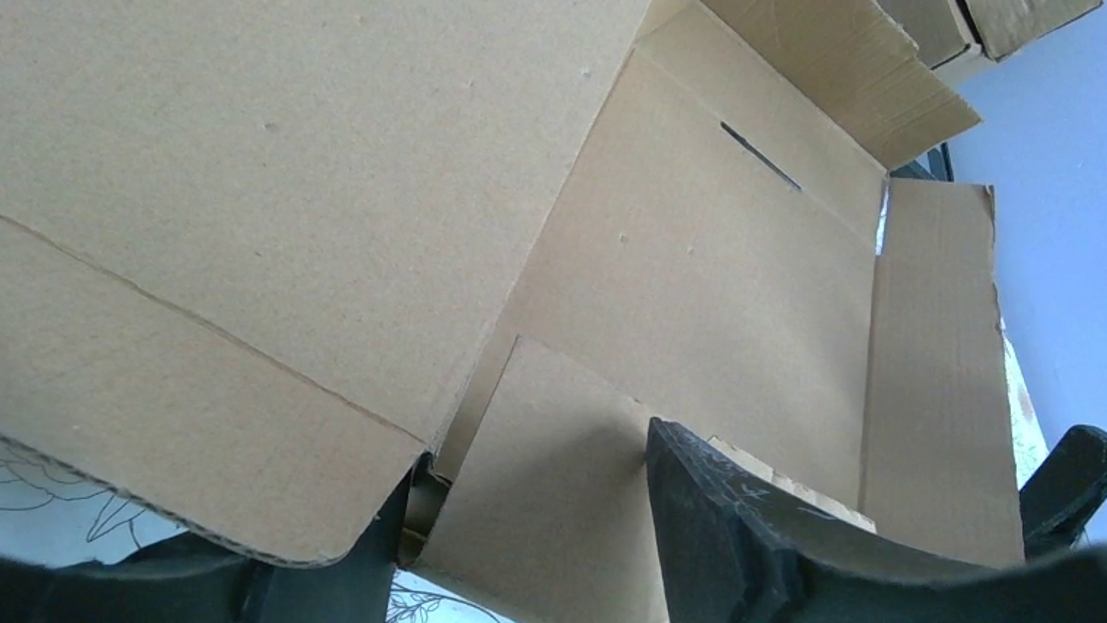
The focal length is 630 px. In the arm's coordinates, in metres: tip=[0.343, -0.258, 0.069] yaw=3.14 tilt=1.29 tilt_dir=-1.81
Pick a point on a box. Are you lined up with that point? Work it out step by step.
Box: pixel (552, 482)
Where the gripper would land if it went straight down: (536, 436)
Offset right in the picture ≈ -0.005 m, ignoring height (the point only appears right of the landing spot because of the viewpoint)
Offset up in the picture ≈ -0.013 m
Picture right, in the arm's axes = (cos(yaw), sin(yaw)) = (cos(3.14), sin(3.14)) = (-1.000, 0.002)
Picture up, in the arm's axes = (-sin(yaw), cos(yaw)) = (-0.002, -1.000)
Move = offset right · picture right + offset up · picture up = -0.005 · (-1.000, 0.002) + (-0.013) · (-0.002, -1.000) = (0.005, 0.013) m
Target = tip + move = (0.343, -0.258) + (0.005, 0.013) = (0.348, -0.245) m
Distance to move = √(0.005² + 0.013²) = 0.014 m
Lined up (within 0.02 m)? 0.014 < 0.02, so yes
